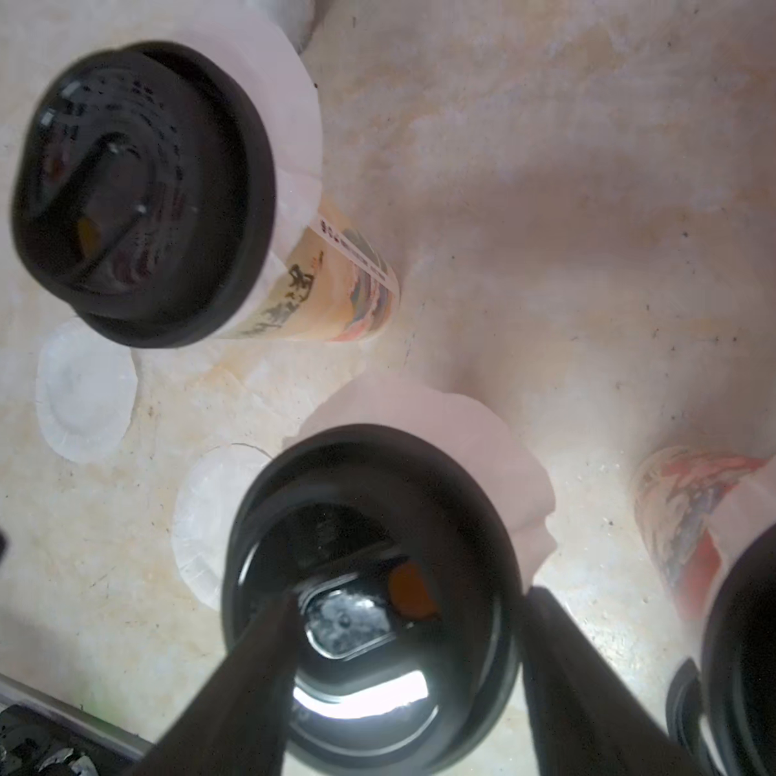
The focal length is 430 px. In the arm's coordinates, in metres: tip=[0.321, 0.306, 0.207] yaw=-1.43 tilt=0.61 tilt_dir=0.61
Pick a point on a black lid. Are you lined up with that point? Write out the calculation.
Black lid: pixel (373, 604)
Spot straight below the gripper: (422, 607)
Gap right in the image ≈ -0.012 m
Gap up in the image ≈ -0.001 m
Image right, in the arm's axes = (cos(yaw), sin(yaw)) = (cos(-1.43), sin(-1.43)) = (0.140, -0.990)
Image up, in the arm's axes = (-sin(yaw), cos(yaw)) = (0.990, 0.140)
Move = gap right * image right + gap up * image up = -0.012 * (0.140, -0.990) + (-0.001) * (0.990, 0.140) = (-0.003, 0.012) m
New position = tip + move = (0.321, 0.306) + (-0.003, 0.012) = (0.318, 0.318) m
Length of the move = sqrt((-0.003)^2 + 0.012^2) = 0.012 m
Lined up (within 0.02 m)? 0.012 < 0.02, so yes
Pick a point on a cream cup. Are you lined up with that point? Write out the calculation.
Cream cup: pixel (339, 281)
Spot straight below the gripper: (422, 607)
Gap right in the image ≈ -0.060 m
Gap up in the image ≈ 0.100 m
Image right, in the arm's axes = (cos(yaw), sin(yaw)) = (cos(-1.43), sin(-1.43)) = (0.140, -0.990)
Image up, in the arm's axes = (-sin(yaw), cos(yaw)) = (0.990, 0.140)
Move = gap right * image right + gap up * image up = -0.060 * (0.140, -0.990) + 0.100 * (0.990, 0.140) = (0.091, 0.073) m
New position = tip + move = (0.321, 0.306) + (0.091, 0.073) = (0.412, 0.379) m
Length of the move = sqrt(0.091^2 + 0.073^2) = 0.117 m
Lined up (within 0.02 m)? 0.117 >= 0.02, so no
